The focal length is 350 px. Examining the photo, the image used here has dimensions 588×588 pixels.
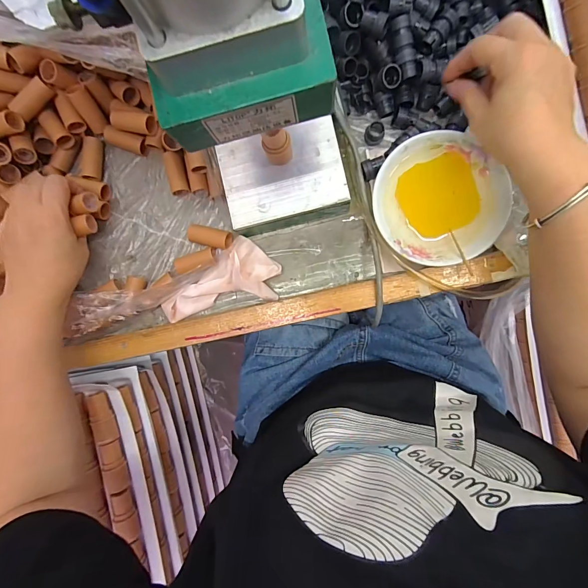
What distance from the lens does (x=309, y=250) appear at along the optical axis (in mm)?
390

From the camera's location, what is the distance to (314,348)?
0.464 metres

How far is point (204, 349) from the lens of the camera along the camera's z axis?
25.39 inches

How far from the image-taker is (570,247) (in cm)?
26.7

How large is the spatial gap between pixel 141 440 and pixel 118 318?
15.3cm

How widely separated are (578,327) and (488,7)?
329mm

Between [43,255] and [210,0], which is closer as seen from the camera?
[210,0]

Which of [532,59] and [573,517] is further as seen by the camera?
[532,59]

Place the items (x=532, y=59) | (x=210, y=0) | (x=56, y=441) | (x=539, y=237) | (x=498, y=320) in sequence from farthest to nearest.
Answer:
(x=498, y=320) > (x=56, y=441) > (x=539, y=237) > (x=532, y=59) > (x=210, y=0)

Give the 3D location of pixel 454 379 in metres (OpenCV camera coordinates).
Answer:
(0.200, 0.106, 0.429)

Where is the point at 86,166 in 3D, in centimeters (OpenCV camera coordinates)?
(-24.0, -14.7, 39.9)

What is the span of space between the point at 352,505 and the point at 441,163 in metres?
0.319

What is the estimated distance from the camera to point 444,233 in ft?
1.182

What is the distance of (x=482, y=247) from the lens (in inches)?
13.70

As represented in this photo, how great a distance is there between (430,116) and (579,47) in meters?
0.131

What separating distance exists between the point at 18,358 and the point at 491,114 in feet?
1.471

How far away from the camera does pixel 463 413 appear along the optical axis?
11.71 inches

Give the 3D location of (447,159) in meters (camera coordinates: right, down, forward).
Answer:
(0.156, -0.136, 0.351)

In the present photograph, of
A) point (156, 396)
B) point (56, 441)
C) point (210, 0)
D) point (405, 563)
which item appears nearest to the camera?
point (210, 0)

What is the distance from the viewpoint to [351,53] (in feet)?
1.138

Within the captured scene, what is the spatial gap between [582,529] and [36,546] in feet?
1.086

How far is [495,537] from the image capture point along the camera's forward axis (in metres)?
0.185
